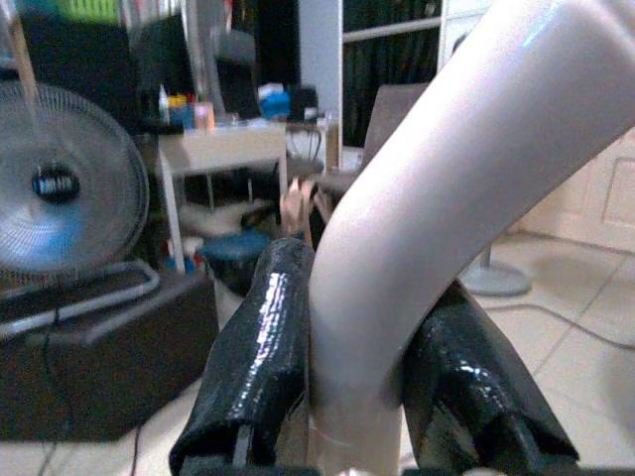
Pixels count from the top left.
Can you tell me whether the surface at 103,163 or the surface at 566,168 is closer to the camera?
the surface at 566,168

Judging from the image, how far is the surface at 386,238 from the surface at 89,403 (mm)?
1037 mm

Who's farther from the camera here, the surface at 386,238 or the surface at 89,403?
the surface at 89,403

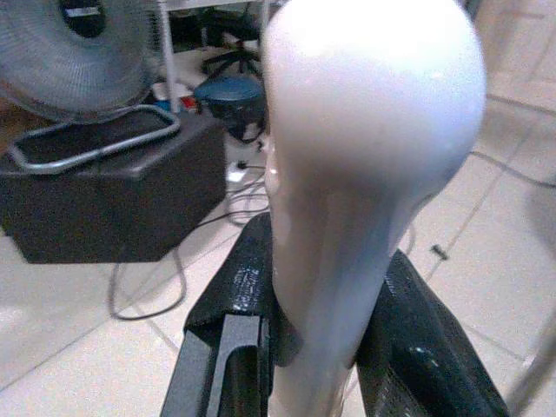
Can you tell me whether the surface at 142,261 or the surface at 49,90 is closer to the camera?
the surface at 49,90

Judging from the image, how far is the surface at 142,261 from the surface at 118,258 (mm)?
62 mm

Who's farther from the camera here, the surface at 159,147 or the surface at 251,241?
the surface at 159,147

